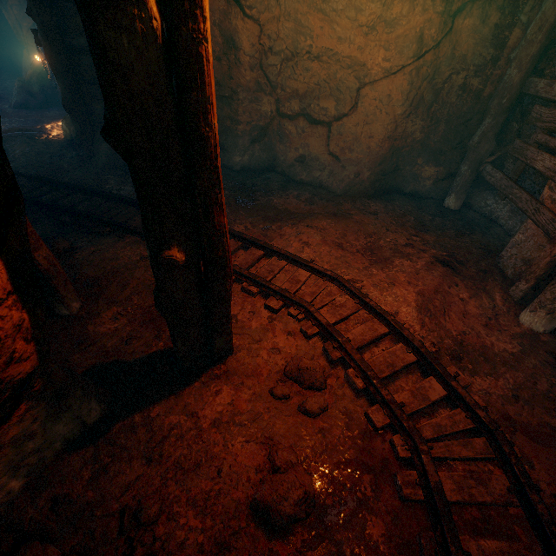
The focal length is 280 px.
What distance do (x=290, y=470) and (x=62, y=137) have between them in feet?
32.2

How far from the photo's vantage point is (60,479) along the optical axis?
212 cm

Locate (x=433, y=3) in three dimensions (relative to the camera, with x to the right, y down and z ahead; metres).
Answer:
(2.44, -4.32, 4.38)

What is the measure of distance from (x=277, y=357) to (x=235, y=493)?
4.15 ft

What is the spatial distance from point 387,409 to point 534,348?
2.28 m

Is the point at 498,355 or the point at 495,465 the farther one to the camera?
the point at 498,355

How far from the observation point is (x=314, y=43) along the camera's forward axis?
4898 mm

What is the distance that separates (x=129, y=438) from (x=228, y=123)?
6141 mm

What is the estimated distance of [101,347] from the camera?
3.00 metres

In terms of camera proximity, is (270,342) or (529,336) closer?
(270,342)

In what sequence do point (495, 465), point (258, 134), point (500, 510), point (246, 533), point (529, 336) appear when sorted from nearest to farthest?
point (246, 533), point (500, 510), point (495, 465), point (529, 336), point (258, 134)

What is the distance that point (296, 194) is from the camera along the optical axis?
20.1ft

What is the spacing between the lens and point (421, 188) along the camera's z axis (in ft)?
21.1

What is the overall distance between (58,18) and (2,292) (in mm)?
6846

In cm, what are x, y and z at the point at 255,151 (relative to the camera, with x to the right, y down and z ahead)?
(-53, -305, 671)

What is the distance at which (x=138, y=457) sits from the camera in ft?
7.36

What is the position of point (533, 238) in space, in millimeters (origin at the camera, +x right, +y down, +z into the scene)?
(3714, -574, 4035)

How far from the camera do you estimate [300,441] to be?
92.0 inches

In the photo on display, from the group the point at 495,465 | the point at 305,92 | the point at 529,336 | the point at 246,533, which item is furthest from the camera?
the point at 305,92

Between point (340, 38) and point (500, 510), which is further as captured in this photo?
point (340, 38)

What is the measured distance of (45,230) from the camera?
178 inches

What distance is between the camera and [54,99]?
33.4ft

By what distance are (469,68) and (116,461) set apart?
754cm
